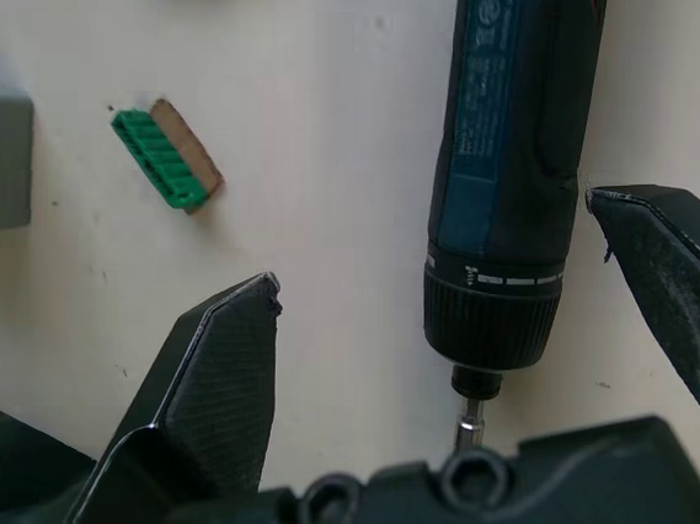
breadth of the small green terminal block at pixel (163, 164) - 13 mm.
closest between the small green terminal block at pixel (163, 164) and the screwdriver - The screwdriver.
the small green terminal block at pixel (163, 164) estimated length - 44 mm.
